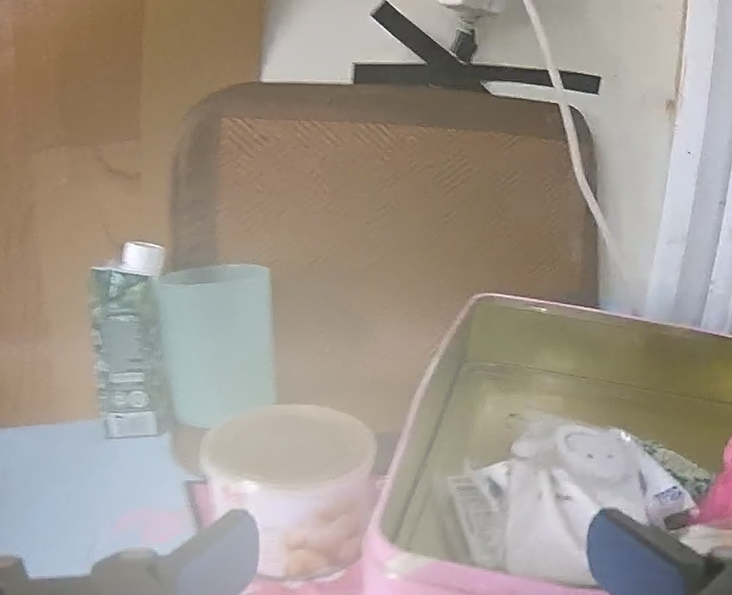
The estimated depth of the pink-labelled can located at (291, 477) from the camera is 27.3 centimetres.
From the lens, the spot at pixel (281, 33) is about 44.5 centimetres away.
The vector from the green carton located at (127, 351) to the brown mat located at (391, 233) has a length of 21.6 centimetres.
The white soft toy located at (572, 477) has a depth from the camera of 28.2 centimetres.
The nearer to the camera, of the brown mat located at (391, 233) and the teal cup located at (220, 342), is the teal cup.
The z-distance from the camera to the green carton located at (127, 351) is 40.3 centimetres.
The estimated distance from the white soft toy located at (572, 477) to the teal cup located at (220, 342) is 24.1 centimetres.
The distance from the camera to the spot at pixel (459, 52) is 47.9 centimetres.
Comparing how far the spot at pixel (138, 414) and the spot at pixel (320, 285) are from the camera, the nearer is the spot at pixel (138, 414).
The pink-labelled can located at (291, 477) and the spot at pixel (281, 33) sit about 33.1 centimetres from each other.
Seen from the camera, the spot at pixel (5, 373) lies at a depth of 44.6 centimetres.
